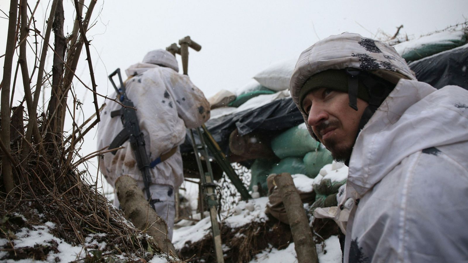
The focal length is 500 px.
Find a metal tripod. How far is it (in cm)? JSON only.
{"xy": [208, 189], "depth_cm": 334.5}
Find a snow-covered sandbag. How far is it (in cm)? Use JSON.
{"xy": [263, 100], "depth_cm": 451.6}
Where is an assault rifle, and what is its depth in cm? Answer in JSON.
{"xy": [131, 133], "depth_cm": 307.1}
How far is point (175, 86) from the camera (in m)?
3.379
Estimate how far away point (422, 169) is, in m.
1.603
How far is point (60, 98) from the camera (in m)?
1.915
